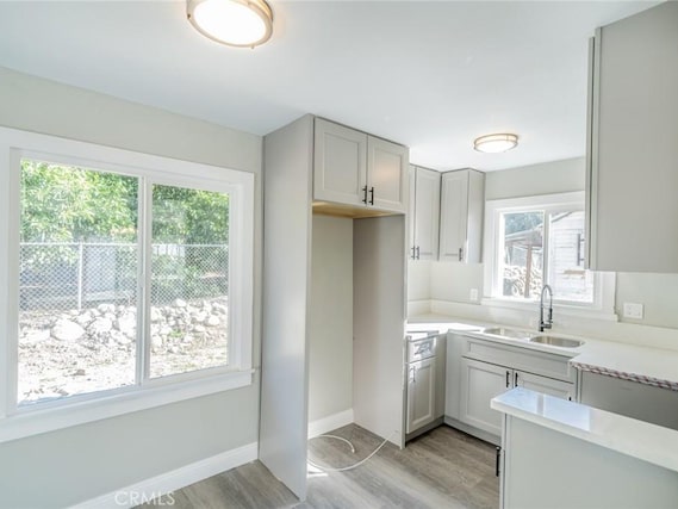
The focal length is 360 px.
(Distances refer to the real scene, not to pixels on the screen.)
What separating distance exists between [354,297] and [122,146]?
83.1 inches

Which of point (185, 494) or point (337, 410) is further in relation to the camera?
point (337, 410)

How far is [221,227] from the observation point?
258cm

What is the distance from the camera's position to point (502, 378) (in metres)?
2.75

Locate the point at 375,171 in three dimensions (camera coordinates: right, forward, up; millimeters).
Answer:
(277, 2616, 617)

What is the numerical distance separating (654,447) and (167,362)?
2.46m

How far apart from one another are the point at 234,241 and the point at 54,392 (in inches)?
51.7

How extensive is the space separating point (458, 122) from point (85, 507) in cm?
314

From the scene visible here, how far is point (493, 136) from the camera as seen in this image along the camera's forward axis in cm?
249

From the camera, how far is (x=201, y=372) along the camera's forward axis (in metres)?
2.47

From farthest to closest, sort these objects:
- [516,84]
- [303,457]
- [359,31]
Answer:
1. [303,457]
2. [516,84]
3. [359,31]

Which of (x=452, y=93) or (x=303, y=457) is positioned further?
(x=303, y=457)

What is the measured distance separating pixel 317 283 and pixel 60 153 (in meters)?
1.89

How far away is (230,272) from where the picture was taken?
2602 millimetres

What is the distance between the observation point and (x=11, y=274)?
5.99ft

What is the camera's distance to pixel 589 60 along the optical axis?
1.33 metres

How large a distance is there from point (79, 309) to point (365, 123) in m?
2.05

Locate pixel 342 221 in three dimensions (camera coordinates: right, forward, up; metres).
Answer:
(0.04, 3.24, 0.30)

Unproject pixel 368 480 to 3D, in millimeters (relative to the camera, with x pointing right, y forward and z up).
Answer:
(206, 2408, -1537)

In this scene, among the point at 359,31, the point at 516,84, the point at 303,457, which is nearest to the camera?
the point at 359,31

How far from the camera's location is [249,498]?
88.6 inches

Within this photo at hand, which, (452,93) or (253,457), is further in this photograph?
(253,457)

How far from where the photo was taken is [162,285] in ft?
7.67
